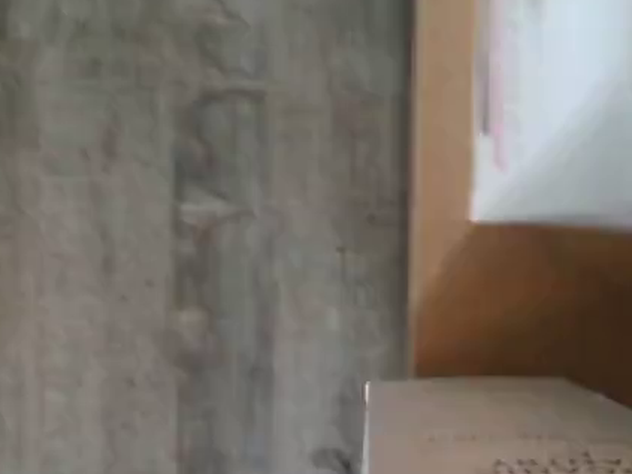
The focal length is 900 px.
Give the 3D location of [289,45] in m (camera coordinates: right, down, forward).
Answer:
(-0.011, -0.078, 0.373)

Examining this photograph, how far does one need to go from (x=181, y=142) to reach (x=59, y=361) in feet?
0.337

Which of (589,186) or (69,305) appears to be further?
(69,305)

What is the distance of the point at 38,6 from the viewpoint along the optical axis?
372 mm

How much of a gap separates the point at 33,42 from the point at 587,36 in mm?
273

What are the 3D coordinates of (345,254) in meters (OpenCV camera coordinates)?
(0.012, 0.007, 0.374)

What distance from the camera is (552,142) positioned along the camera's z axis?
0.600ft

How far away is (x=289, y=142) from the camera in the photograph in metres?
0.373

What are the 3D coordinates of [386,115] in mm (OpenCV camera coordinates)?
(29, -50, 373)

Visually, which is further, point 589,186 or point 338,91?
point 338,91

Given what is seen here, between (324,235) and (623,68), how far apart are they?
24.3cm

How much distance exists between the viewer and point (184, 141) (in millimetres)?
373

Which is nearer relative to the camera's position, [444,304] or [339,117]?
[444,304]

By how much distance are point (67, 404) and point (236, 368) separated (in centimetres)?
7.1

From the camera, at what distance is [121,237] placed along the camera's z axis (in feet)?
1.224

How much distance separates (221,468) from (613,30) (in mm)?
280

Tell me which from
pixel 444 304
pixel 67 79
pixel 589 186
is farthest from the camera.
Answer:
pixel 67 79

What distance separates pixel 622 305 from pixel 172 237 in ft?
0.589

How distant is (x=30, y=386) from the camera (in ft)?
1.225

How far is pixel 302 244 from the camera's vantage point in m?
0.374

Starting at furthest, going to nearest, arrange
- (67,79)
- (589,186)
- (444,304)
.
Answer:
(67,79) → (444,304) → (589,186)

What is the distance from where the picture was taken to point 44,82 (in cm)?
37.2

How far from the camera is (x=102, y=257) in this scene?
1.224ft
